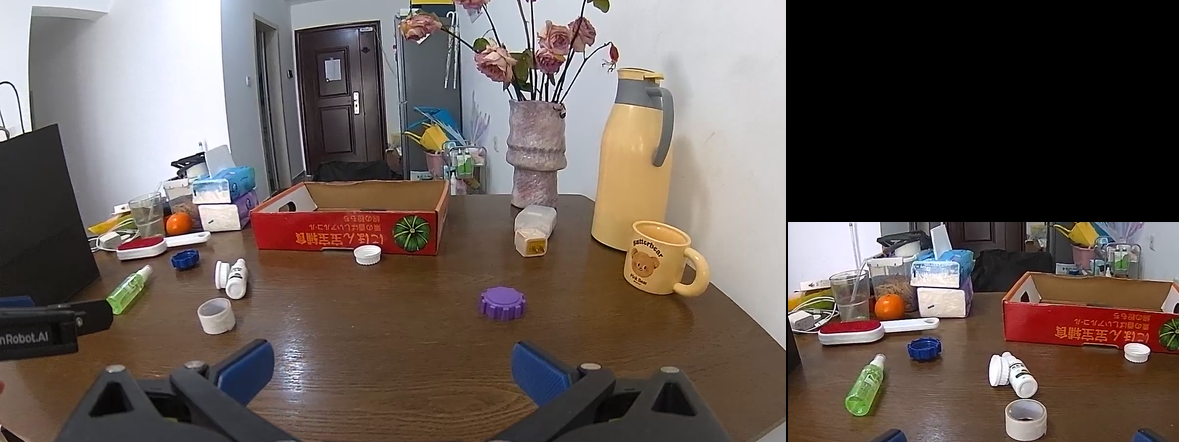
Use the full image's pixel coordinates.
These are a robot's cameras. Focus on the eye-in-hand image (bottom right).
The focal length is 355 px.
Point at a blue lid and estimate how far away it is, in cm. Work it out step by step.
Position in the image: (924, 349)
Edge pixels: (907, 349), (941, 349)
Apparent size = 941 − 907 = 34 px
Actual size ≈ 5.4 cm
Depth = focal length × actual size / apparent size = 355 × 5.4 / 34 = 56.4 cm
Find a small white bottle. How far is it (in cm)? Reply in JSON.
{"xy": [1021, 379], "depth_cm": 44.1}
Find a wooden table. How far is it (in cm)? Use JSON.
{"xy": [1117, 432], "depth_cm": 38.2}
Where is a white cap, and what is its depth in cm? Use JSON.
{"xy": [997, 370], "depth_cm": 45.8}
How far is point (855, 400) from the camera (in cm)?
40.0
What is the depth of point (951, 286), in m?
0.69
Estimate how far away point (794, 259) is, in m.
2.78
